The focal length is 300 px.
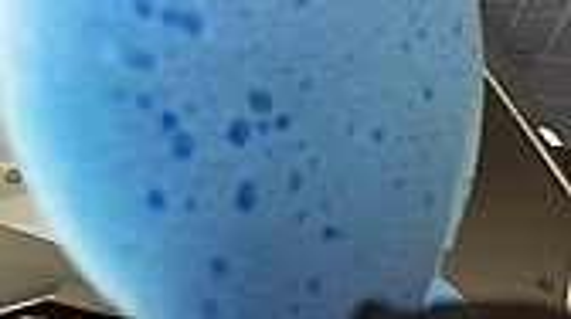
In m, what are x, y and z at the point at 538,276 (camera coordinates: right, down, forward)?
(0.201, 0.088, 0.226)

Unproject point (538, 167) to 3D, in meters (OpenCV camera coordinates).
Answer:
(0.183, 0.004, 0.206)

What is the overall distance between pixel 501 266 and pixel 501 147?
9.9cm

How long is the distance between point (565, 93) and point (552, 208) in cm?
31.4

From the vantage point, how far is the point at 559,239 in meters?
0.212

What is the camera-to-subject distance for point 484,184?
220 millimetres

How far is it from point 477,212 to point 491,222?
0.013 meters

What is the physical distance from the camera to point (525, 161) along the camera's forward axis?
0.681 feet

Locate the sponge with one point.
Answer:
(246, 161)

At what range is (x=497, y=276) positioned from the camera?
239mm

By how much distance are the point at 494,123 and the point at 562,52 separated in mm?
320

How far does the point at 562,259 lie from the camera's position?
8.47 inches

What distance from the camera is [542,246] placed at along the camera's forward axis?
0.218m

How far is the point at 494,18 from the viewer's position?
40.8 cm

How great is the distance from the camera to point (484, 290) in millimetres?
248
